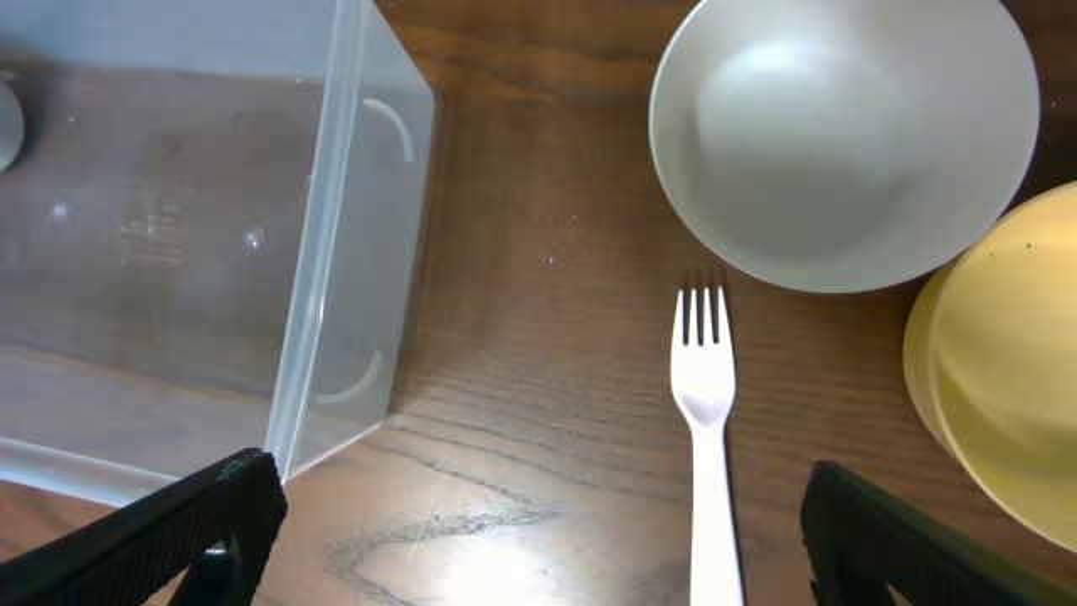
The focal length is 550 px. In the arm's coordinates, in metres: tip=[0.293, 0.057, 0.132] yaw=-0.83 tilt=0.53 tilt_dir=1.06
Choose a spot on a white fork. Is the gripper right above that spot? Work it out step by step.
White fork: pixel (700, 359)
Spot straight below the gripper: (594, 404)
Offset right in the picture: about 0.044 m
Offset up in the picture: about 0.021 m
Picture right, in the arm's axes = (cos(yaw), sin(yaw)) = (cos(-0.83), sin(-0.83)) = (0.675, -0.738)
Picture up, in the arm's axes = (-sin(yaw), cos(yaw)) = (0.738, 0.675)
Move = offset right * picture right + offset up * picture up = 0.044 * (0.675, -0.738) + 0.021 * (0.738, 0.675) = (0.045, -0.018) m
Goal = tip + move = (0.293, 0.057) + (0.045, -0.018) = (0.338, 0.039) m
Distance to move = sqrt(0.045^2 + (-0.018)^2) = 0.048 m
Lined up (within 0.02 m)? 0.048 >= 0.02, so no
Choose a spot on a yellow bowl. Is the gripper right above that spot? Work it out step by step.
Yellow bowl: pixel (997, 381)
Spot straight below the gripper: (594, 404)
Offset right in the picture: about 0.154 m
Offset up in the picture: about 0.015 m
Picture right, in the arm's axes = (cos(yaw), sin(yaw)) = (cos(-0.83), sin(-0.83)) = (0.675, -0.738)
Picture up, in the arm's axes = (-sin(yaw), cos(yaw)) = (0.738, 0.675)
Move = offset right * picture right + offset up * picture up = 0.154 * (0.675, -0.738) + 0.015 * (0.738, 0.675) = (0.115, -0.104) m
Goal = tip + move = (0.293, 0.057) + (0.115, -0.104) = (0.408, -0.047) m
Distance to move = sqrt(0.115^2 + (-0.104)^2) = 0.155 m
Lined up (within 0.02 m)? 0.155 >= 0.02, so no
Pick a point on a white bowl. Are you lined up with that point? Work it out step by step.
White bowl: pixel (847, 108)
Spot straight below the gripper: (594, 404)
Offset right in the picture: about 0.103 m
Offset up in the picture: about 0.124 m
Picture right, in the arm's axes = (cos(yaw), sin(yaw)) = (cos(-0.83), sin(-0.83)) = (0.675, -0.738)
Picture up, in the arm's axes = (-sin(yaw), cos(yaw)) = (0.738, 0.675)
Move = offset right * picture right + offset up * picture up = 0.103 * (0.675, -0.738) + 0.124 * (0.738, 0.675) = (0.161, 0.008) m
Goal = tip + move = (0.293, 0.057) + (0.161, 0.008) = (0.454, 0.065) m
Distance to move = sqrt(0.161^2 + 0.008^2) = 0.161 m
Lined up (within 0.02 m)? 0.161 >= 0.02, so no
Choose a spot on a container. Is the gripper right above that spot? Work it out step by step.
Container: pixel (214, 177)
Spot straight below the gripper: (594, 404)
Offset right in the picture: about -0.190 m
Offset up in the picture: about 0.108 m
Picture right, in the arm's axes = (cos(yaw), sin(yaw)) = (cos(-0.83), sin(-0.83)) = (0.675, -0.738)
Picture up, in the arm's axes = (-sin(yaw), cos(yaw)) = (0.738, 0.675)
Move = offset right * picture right + offset up * picture up = -0.190 * (0.675, -0.738) + 0.108 * (0.738, 0.675) = (-0.049, 0.213) m
Goal = tip + move = (0.293, 0.057) + (-0.049, 0.213) = (0.244, 0.270) m
Distance to move = sqrt((-0.049)^2 + 0.213^2) = 0.219 m
Lined up (within 0.02 m)? 0.219 >= 0.02, so no
